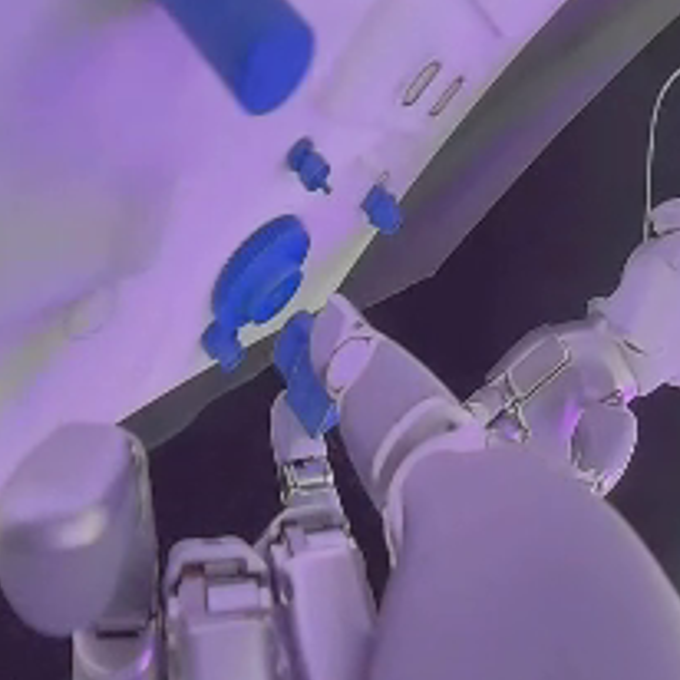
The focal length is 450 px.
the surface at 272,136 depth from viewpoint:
17.7 centimeters
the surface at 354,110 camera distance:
19.3 centimeters
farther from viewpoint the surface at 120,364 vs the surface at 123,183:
the surface at 120,364
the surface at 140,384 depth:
23.5 centimeters
